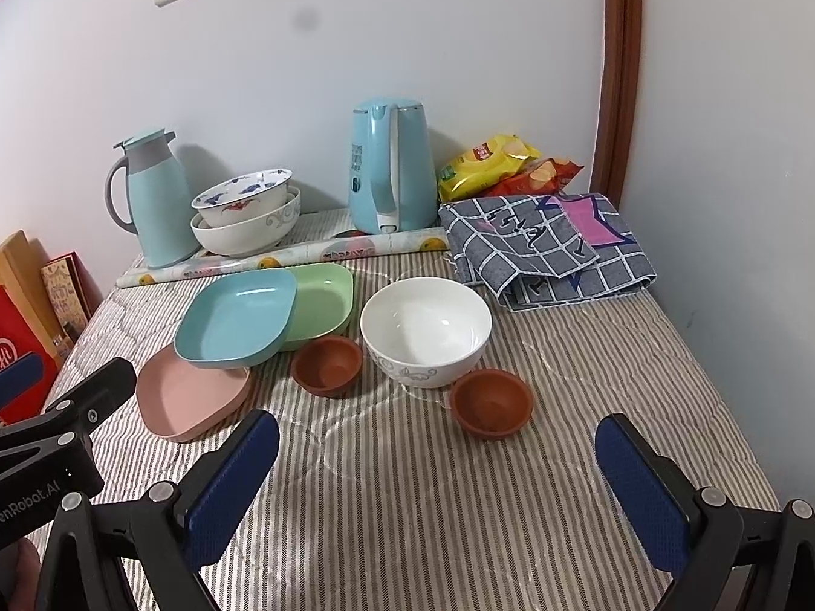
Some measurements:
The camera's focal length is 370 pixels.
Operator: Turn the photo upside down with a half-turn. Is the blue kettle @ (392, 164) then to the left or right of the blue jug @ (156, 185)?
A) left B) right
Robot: A
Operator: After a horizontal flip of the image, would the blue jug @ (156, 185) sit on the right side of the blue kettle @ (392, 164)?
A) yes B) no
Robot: A
